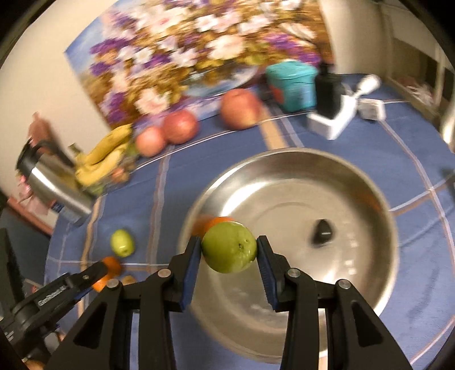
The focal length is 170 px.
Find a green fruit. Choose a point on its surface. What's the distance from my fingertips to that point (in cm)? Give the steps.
Where the fingertips would meet: at (228, 243), depth ≈ 12.9 cm
Green fruit: at (229, 248), depth ≈ 10.0 cm
Ahead = object depth - fingertip depth = 10.0 - 12.9 = -2.9 cm
Right of the fingertips ≈ 0.1 cm
Down from the fingertips ≈ -0.5 cm
Total distance = √(ahead² + right² + down²) = √((-2.9)² + 0.1² + (-0.5)²) = 2.9 cm
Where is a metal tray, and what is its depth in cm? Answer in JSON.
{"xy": [277, 193], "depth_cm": 21.4}
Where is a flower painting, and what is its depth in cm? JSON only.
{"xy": [147, 59], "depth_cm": 25.6}
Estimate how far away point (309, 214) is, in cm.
18.7
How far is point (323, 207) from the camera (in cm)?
18.4
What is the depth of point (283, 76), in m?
0.232
